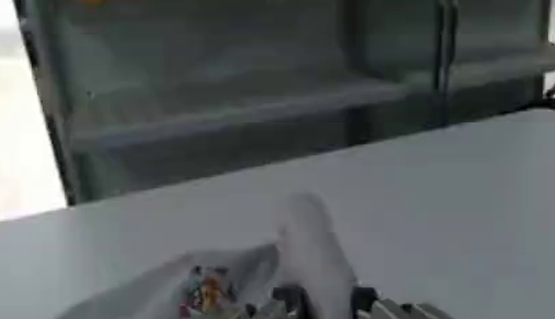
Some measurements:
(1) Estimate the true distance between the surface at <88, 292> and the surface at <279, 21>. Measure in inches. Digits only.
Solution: 50.1
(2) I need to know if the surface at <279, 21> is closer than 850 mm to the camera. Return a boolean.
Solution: false
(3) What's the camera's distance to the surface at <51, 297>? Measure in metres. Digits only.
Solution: 0.368
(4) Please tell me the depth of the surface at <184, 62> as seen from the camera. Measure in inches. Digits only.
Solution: 56.3
